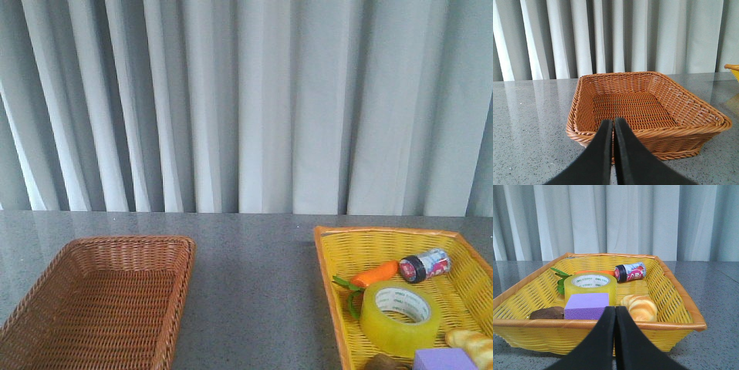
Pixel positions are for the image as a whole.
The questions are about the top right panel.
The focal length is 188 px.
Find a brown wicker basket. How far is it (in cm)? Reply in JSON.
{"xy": [646, 133], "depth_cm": 24.4}
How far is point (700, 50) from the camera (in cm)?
76.2
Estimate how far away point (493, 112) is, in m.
0.473
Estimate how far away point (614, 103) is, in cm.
47.8
